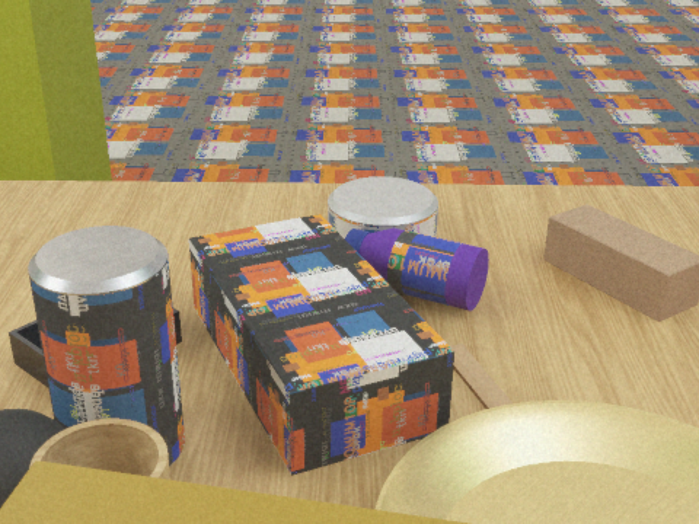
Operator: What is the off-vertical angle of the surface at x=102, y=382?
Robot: 0°
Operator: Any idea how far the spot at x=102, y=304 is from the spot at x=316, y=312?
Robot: 0.142 m
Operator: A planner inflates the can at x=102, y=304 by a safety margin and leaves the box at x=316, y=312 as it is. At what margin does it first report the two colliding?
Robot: 0.043 m
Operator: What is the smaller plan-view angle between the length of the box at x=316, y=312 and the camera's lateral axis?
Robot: 66°
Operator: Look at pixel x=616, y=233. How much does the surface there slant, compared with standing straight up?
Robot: 90°
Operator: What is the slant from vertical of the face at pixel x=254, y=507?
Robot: 90°
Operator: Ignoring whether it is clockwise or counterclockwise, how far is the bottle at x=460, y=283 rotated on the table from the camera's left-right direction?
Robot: 27°
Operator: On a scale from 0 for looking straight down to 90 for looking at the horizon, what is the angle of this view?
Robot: 62°
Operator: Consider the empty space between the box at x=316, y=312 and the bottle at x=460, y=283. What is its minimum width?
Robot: 0.012 m
